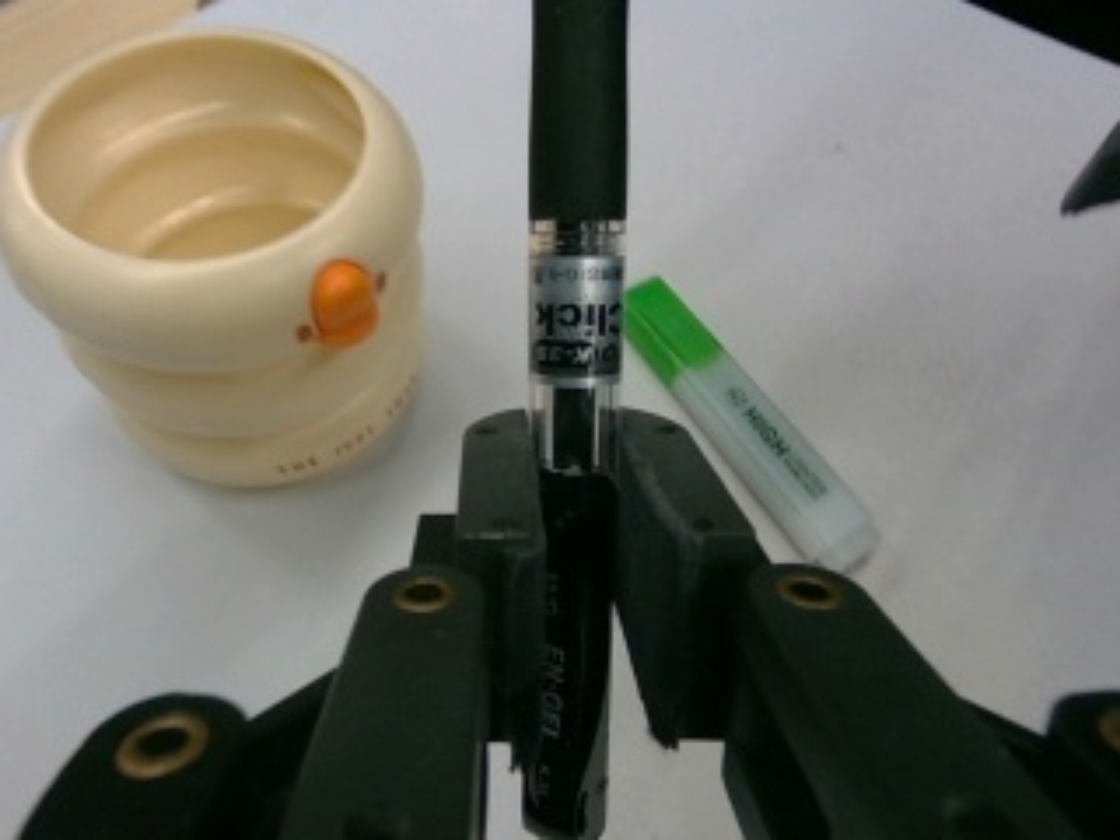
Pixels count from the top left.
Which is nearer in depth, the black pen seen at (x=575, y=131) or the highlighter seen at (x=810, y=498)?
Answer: The black pen, by the look of it.
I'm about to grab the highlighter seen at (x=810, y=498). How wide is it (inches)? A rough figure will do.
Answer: About 1 in, judging by the image.
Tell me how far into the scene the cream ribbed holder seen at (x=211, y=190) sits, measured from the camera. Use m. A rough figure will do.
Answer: It's 0.22 m away.
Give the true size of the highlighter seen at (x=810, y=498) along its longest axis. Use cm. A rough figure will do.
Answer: That's around 12 cm.
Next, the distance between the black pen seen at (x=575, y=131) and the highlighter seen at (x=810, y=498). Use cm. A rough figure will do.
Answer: roughly 18 cm
